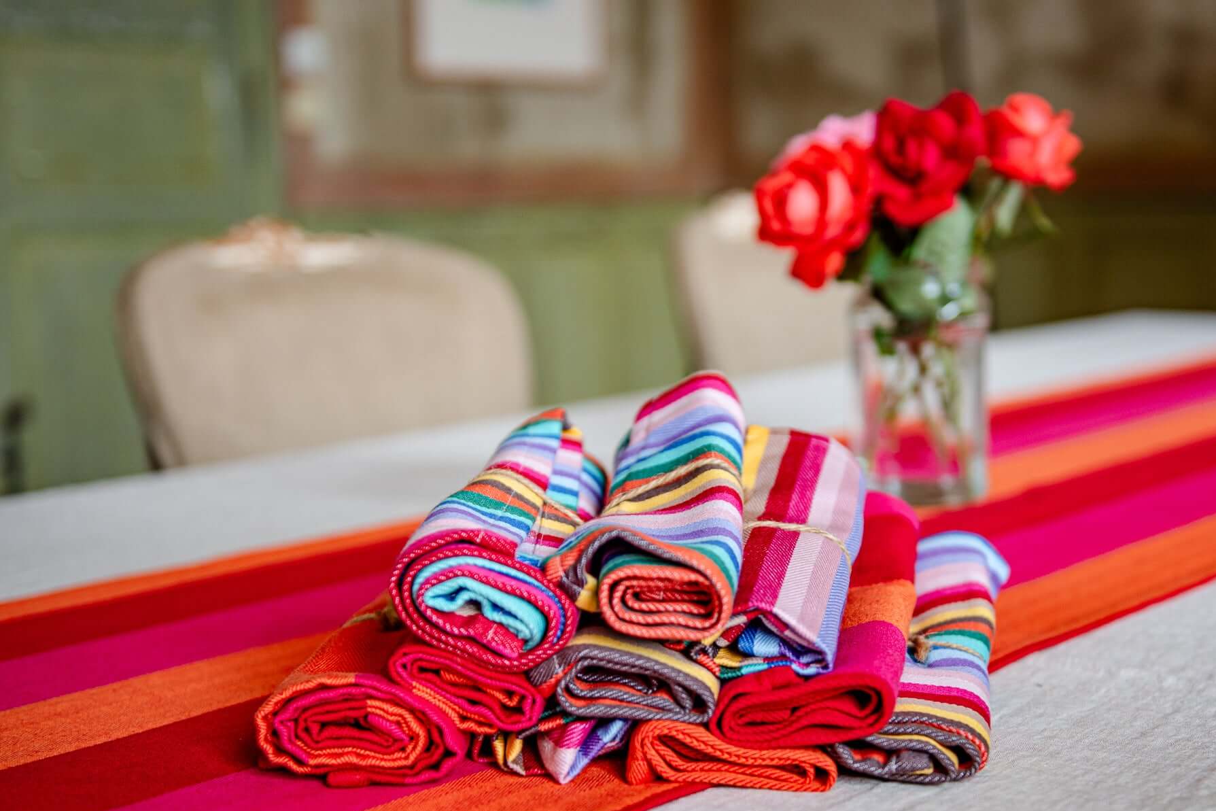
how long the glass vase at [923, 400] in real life Taking its longest dimension, the glass vase at [923, 400] measures about 0.5 feet.
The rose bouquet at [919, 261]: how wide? The span of the rose bouquet at [919, 261] from edge to edge is 0.7 feet.
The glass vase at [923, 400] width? The width across the glass vase at [923, 400] works out to 0.3 feet.
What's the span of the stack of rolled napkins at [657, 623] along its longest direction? The maximum extent of the stack of rolled napkins at [657, 623] is roughly 1.3 feet.
